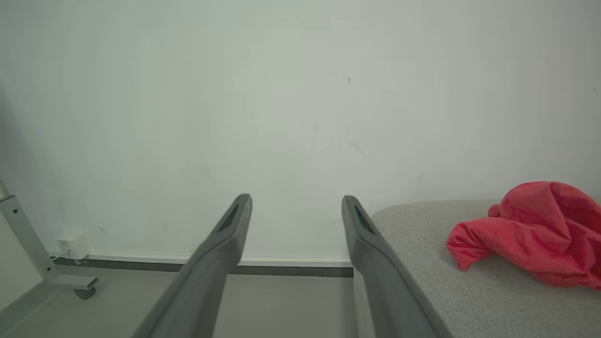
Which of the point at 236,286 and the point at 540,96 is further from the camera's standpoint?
the point at 236,286

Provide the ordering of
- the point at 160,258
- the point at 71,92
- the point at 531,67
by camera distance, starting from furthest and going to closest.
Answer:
the point at 160,258, the point at 71,92, the point at 531,67

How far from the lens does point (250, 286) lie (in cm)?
76.0

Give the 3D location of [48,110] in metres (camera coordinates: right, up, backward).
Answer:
(-0.757, 0.237, -0.654)

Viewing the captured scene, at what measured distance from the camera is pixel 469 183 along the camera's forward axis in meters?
0.581

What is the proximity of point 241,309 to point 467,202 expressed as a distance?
2.138 ft

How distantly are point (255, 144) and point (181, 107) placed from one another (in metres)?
0.218

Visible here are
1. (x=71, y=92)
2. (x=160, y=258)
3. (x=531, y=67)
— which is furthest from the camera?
(x=160, y=258)

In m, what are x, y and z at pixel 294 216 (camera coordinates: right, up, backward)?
(-0.011, -0.085, -0.692)

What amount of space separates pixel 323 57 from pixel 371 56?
10.7 cm

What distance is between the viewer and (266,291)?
73.6cm

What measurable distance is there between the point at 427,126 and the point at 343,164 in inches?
8.59

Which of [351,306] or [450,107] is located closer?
[450,107]

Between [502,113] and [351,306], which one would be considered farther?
[351,306]

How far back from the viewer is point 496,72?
1.555ft

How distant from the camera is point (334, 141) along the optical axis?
0.585 m

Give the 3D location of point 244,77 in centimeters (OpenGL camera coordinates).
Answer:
(-13.0, 27.1, -55.2)

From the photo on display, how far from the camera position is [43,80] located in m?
0.619

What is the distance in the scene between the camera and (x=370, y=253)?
0.077 metres

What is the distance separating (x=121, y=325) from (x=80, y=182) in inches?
19.00

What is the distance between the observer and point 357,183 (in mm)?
625

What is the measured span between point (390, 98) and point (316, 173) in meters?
0.257

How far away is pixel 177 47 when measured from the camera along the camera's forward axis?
0.544 m
